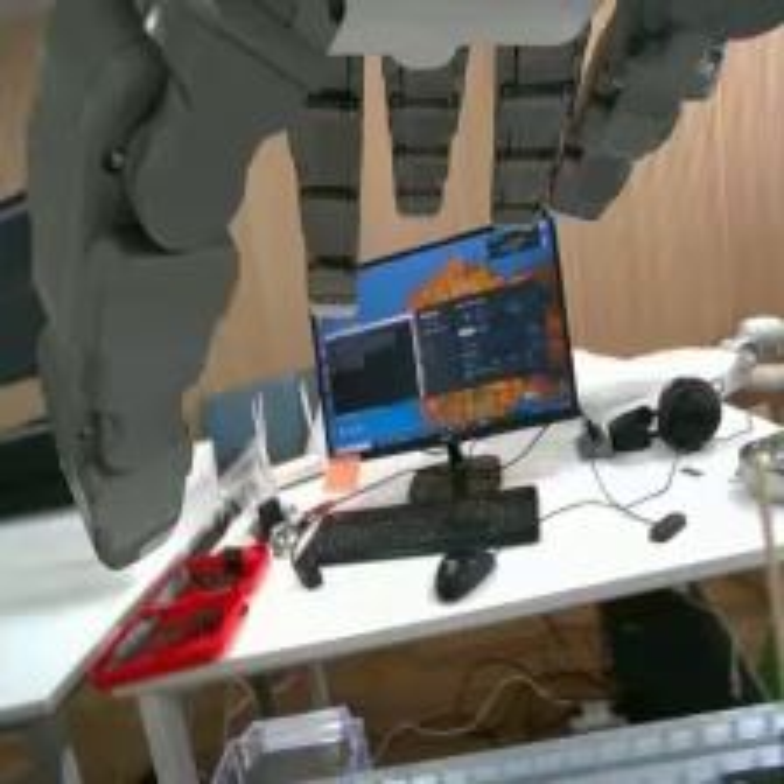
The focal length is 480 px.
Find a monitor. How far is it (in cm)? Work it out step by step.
Pixel: (467, 337)
Endpoints: (318, 359), (566, 319)
Apparent span = √((566 − 318)² + (359 − 319)²) = 251 px
Real span ≈ 54.0 cm
Depth = focal length × real span ÷ apparent span = 480 × 54.0 ÷ 251 = 103.3 cm
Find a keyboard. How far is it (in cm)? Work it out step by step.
Pixel: (509, 519)
Endpoints: (311, 544), (536, 513)
Apparent span = √((536 − 311)² + (544 − 513)²) = 227 px
Real span ≈ 42.6 cm
Depth = focal length × real span ÷ apparent span = 480 × 42.6 ÷ 227 = 90.1 cm
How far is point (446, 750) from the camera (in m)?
1.495
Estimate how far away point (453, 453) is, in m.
1.107
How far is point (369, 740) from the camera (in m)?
1.599
